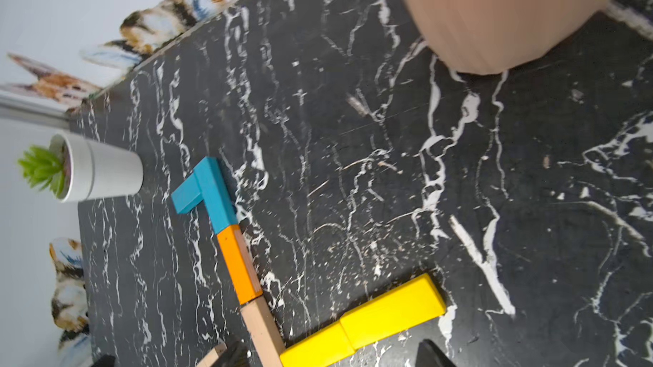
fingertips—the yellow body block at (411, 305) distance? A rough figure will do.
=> 12 centimetres
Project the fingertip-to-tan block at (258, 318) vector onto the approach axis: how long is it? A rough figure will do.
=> 14 centimetres
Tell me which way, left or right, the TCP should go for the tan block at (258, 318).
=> left
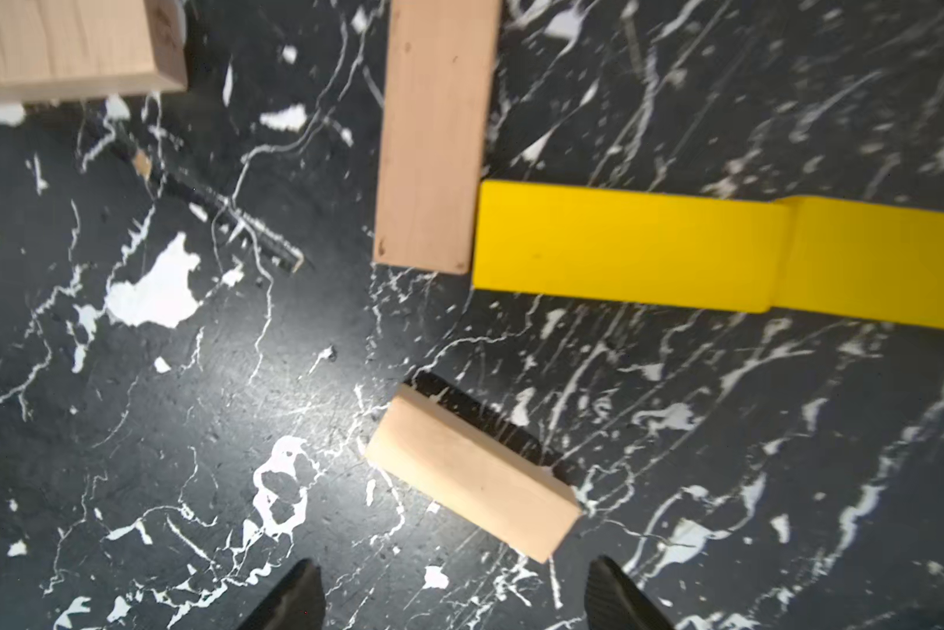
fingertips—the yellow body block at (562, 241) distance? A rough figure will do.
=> 9 centimetres
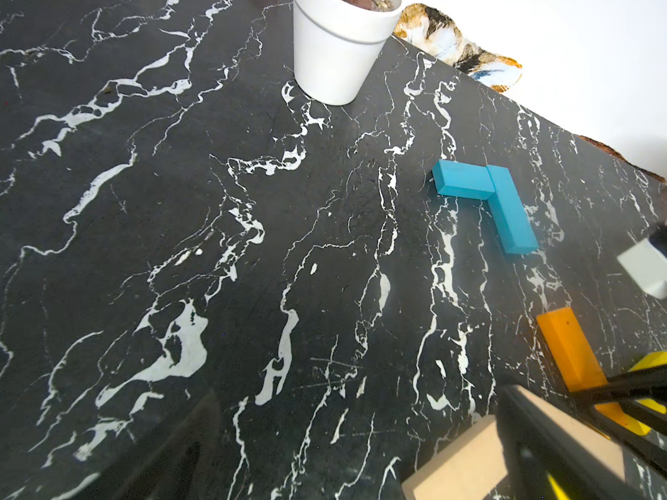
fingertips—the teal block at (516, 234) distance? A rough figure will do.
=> 23 centimetres
